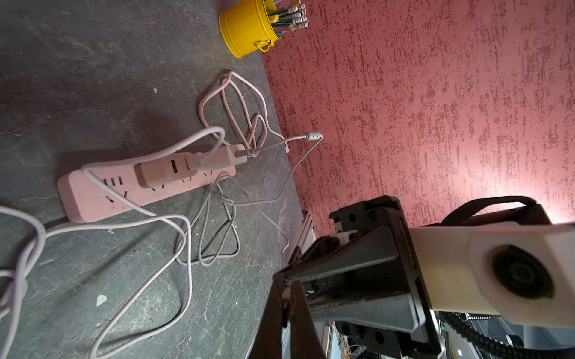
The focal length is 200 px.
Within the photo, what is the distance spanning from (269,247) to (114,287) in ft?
1.104

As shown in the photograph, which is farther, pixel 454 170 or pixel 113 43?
pixel 454 170

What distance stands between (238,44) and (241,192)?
12.69 inches

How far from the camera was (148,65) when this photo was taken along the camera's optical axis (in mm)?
278

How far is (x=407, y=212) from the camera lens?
2.414ft

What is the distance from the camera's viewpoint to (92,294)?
0.612 ft

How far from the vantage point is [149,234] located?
0.242m

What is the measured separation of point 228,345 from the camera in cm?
32.6

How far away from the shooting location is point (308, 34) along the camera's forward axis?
675 millimetres

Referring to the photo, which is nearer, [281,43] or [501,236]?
[501,236]

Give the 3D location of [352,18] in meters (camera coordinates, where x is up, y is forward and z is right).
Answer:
(0.463, 0.626, 0.209)

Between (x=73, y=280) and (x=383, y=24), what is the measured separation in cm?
82.7

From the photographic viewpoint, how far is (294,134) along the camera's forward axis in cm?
78.4

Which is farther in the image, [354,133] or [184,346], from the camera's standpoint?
[354,133]

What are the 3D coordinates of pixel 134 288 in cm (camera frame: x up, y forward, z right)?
(-11.3, 21.9, -16.4)

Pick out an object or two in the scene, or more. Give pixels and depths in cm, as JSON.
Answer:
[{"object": "pink power strip", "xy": [124, 186], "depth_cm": 20.1}]

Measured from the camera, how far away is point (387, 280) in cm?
13.7

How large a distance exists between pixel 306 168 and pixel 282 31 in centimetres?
45.9
